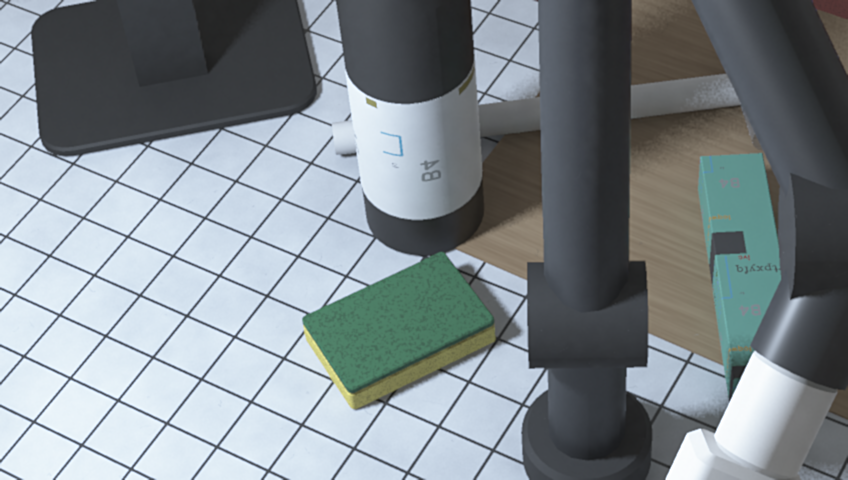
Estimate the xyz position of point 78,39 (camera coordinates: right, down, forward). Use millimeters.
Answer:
(-282, -164, 1465)

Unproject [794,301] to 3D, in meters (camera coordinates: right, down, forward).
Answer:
(0.171, 0.028, 0.827)

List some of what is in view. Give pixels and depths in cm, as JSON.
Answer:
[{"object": "sponge", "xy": [398, 329], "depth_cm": 122.8}]

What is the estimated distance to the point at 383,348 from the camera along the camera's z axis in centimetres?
121.8

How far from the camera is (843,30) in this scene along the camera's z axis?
142.1cm

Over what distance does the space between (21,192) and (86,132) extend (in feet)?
0.228

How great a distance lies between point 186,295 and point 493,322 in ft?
0.750

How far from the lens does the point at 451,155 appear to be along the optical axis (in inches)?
48.43

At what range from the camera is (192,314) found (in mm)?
1281

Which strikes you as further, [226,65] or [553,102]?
[226,65]

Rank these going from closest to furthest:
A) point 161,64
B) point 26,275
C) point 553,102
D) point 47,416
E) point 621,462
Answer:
point 553,102, point 621,462, point 47,416, point 26,275, point 161,64

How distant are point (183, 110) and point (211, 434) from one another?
0.304 m

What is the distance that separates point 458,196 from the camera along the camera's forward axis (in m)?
1.265

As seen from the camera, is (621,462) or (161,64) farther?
(161,64)

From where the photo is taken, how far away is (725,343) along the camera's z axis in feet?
3.934

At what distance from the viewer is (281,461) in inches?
47.02

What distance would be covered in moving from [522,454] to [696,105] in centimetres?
33.8

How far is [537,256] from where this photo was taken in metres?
1.291
